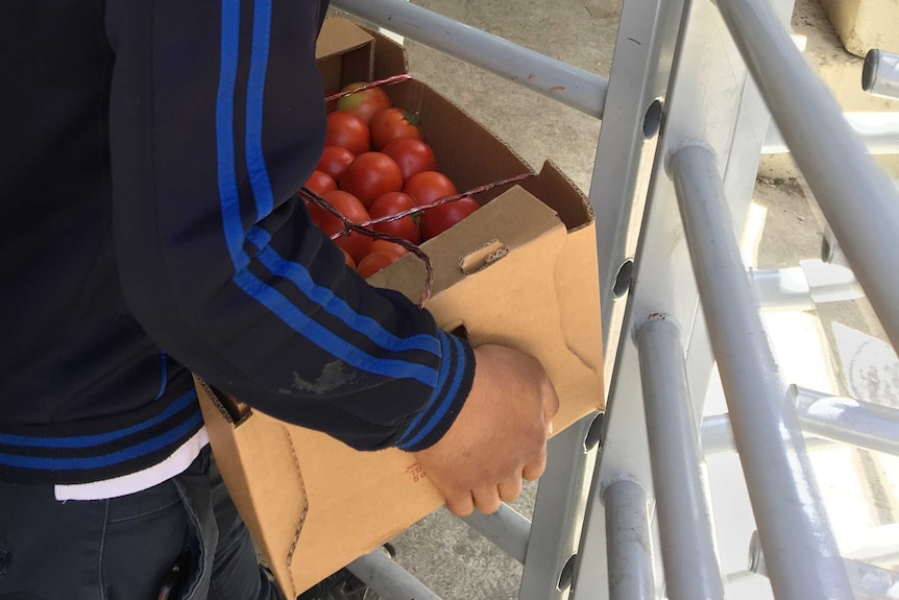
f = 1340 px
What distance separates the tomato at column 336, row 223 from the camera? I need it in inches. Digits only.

46.5

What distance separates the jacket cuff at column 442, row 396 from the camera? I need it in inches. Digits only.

37.4

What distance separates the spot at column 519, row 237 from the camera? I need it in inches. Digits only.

38.5

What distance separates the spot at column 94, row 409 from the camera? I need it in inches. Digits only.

37.1

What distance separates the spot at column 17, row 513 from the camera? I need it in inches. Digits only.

39.0

